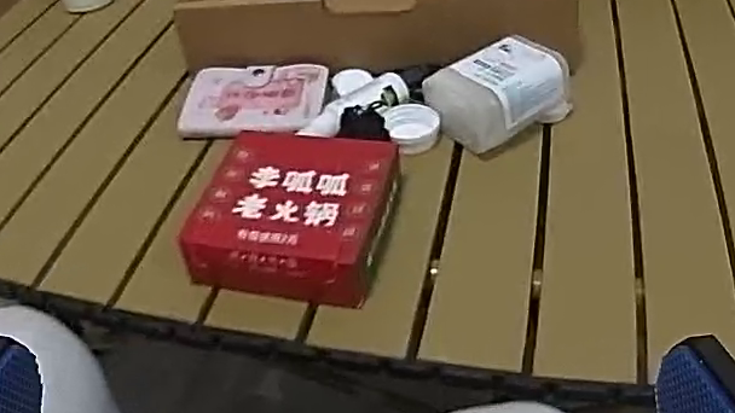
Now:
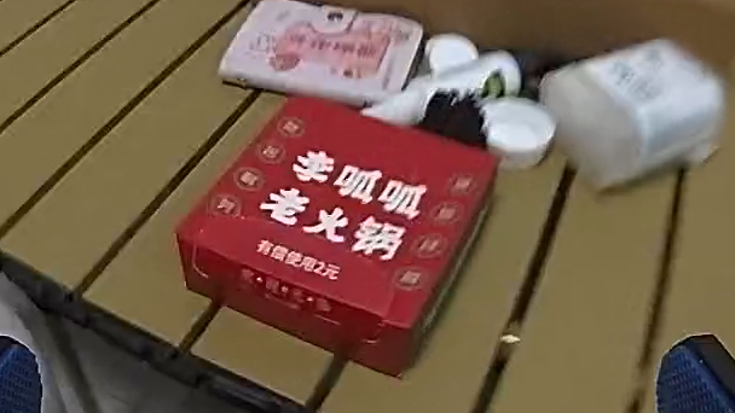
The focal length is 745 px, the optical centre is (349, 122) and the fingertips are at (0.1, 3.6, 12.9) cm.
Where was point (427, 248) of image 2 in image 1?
[358, 211]
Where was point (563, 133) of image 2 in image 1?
[446, 120]
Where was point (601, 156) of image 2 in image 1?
[478, 130]
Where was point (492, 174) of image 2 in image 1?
[396, 156]
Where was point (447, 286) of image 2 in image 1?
[379, 236]
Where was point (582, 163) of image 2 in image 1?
[465, 138]
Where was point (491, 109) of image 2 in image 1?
[389, 114]
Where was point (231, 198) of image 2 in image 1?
[211, 209]
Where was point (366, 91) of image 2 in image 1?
[293, 121]
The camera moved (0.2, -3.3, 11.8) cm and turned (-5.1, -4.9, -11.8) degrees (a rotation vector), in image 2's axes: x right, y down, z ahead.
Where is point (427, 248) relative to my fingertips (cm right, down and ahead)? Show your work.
In image 1: (358, 211)
Lens distortion: small
Corrected for the turn = (358, 211) rotated by (5.1, 4.9, 11.8) degrees = (410, 151)
Shift in y = 151 - 248 = -97 px
Pixels from centre = 151 - 122 = 29 px
Depth = (focal length * move down - pixels from centre * move ahead) / shift = (745 * (-3.3) - 29 * 11.8) / (-97) = (-2458.5 - 342.2) / (-97) = -2800.7 / (-97) = 28.9 cm
Right of the camera = (x - centre x) * depth / focal length = (427 - 349) * 28.9 / 745 = 3.0 cm
Down from the camera = (y - centre y) * depth / focal length = (248 - 122) * 28.9 / 745 = 4.9 cm
From the fingertips = (right, down, depth) - fingertips = (3.0, 4.9, 28.9) - (0.1, 3.6, 12.9) = (2.9, 1.3, 16.0) cm
Between the fingers? no
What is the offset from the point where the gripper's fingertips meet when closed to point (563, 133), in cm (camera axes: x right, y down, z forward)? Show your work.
In image 1: (446, 120)
Lens distortion: small
Corrected for the turn = (446, 120) rotated by (5.1, 4.9, 11.8) degrees = (517, 80)
Shift in y = 80 - 133 = -53 px
Pixels from centre = 80 - 122 = -42 px
Depth = (focal length * move down - pixels from centre * move ahead) / shift = (745 * (-3.3) - (-42) * 11.8) / (-53) = (-2458.5 - (-495.6)) / (-53) = -1962.9 / (-53) = 37.0 cm
Right of the camera ≈ 10.9 cm
Down from the camera ≈ 0.5 cm
From the fingertips = (right, down, depth) - fingertips = (10.9, 0.5, 37.0) - (0.1, 3.6, 12.9) = (10.8, -3.1, 24.1) cm
Between the fingers? no
